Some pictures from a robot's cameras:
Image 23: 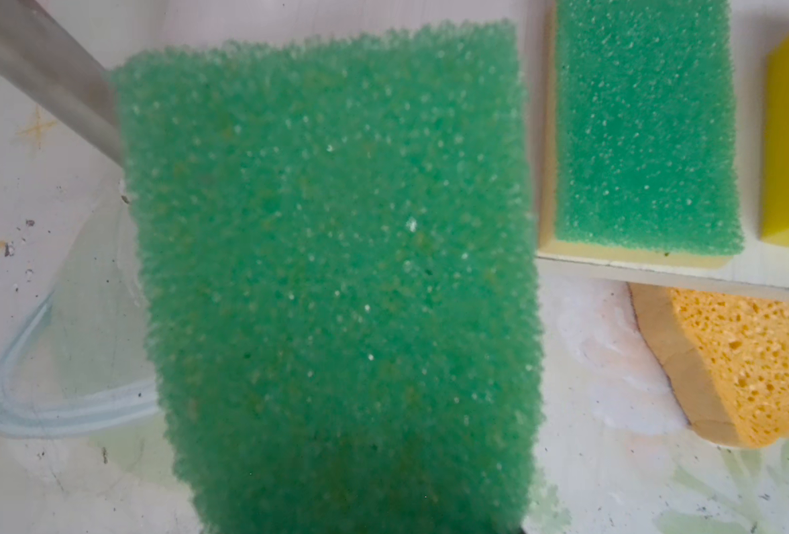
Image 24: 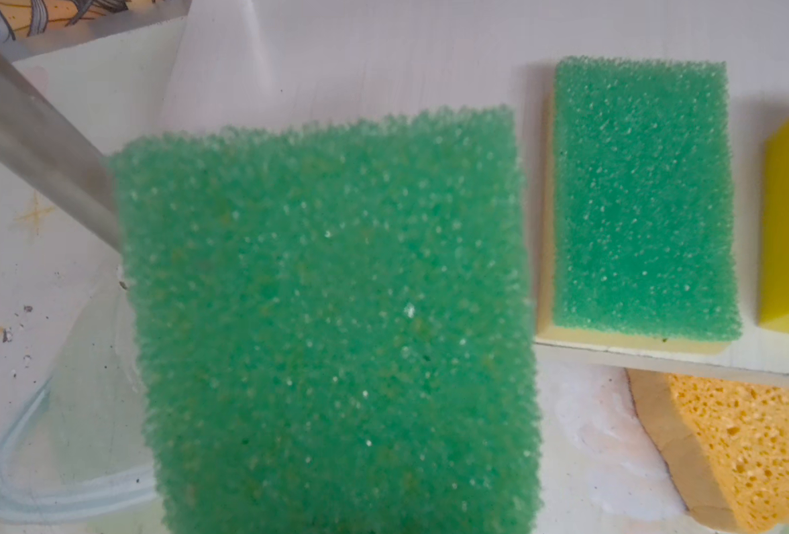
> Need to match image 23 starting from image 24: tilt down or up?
down
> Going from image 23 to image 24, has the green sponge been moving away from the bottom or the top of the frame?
the top
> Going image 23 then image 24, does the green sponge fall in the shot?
yes
